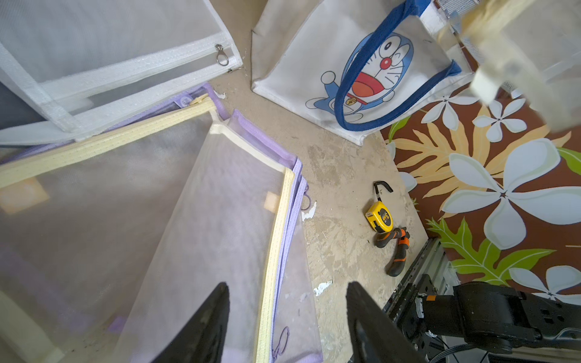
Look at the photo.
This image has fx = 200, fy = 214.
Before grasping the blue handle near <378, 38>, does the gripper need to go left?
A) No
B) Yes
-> A)
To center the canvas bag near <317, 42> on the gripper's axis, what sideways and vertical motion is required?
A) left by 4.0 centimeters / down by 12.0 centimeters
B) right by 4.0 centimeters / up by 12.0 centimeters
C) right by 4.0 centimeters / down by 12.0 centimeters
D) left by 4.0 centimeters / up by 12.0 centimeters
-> B)
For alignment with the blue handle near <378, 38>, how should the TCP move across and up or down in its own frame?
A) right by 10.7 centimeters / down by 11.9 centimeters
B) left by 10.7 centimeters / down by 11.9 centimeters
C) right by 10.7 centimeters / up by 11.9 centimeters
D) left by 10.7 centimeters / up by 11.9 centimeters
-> C)
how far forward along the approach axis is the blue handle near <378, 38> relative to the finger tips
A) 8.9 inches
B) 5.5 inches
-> A)
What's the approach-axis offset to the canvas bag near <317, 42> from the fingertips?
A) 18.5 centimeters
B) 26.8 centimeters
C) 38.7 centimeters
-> B)
